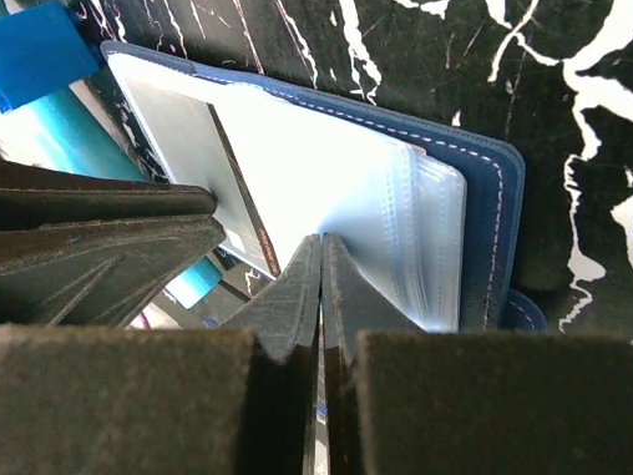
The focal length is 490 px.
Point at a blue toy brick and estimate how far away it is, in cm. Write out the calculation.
Location: (26, 54)
Edges: (8, 16), (45, 95)
Size in pixels = √((45 - 8)² + (95 - 16)²) = 87 px
Physical size ≈ 3.2 cm
Depth = focal length × physical size / size in pixels = 490 × 3.2 / 87 = 18.0 cm
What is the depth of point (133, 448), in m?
0.029
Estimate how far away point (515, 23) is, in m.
0.080
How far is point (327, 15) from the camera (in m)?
0.108
